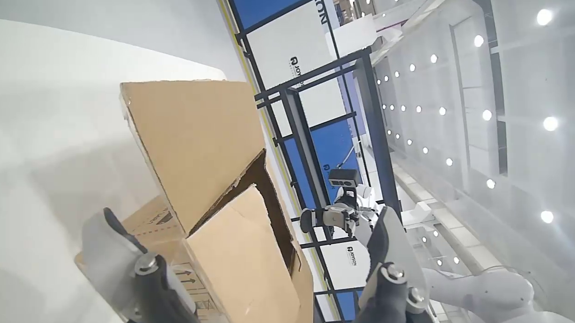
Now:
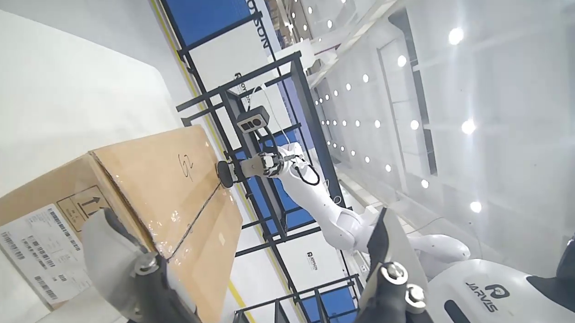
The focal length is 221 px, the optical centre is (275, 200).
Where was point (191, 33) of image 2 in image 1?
[249, 15]
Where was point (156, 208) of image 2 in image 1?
[237, 264]
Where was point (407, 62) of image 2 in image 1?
[484, 43]
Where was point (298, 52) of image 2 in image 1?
[368, 49]
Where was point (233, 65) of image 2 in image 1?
[289, 50]
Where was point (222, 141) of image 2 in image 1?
[273, 129]
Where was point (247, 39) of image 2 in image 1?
[307, 20]
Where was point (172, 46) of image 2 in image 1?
[230, 29]
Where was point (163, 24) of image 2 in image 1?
[220, 7]
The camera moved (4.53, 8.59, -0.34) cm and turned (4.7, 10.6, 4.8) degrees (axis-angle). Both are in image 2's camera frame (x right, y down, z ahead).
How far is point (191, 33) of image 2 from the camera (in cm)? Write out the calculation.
Match in image 1: (249, 15)
Lens distortion: too large to triangulate
Depth ≈ 263.9 cm
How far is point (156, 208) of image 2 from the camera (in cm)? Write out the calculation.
Match in image 1: (237, 264)
Lens distortion: small
Without the rotation = (237, 264) rotated by (-4.7, -10.6, -4.8) degrees = (198, 293)
Parallax in y = 293 - 208 = 85 px
Pixels from centre = 293 - 200 = 93 px
Depth = (focal length × move down - pixels from centre × move ahead) / parallax = (221 × 8.59 - 93 × (-0.34)) / 85 = (1898.39 - (-31.62)) / 85 = 1930.01 / 85 = 22.7 cm
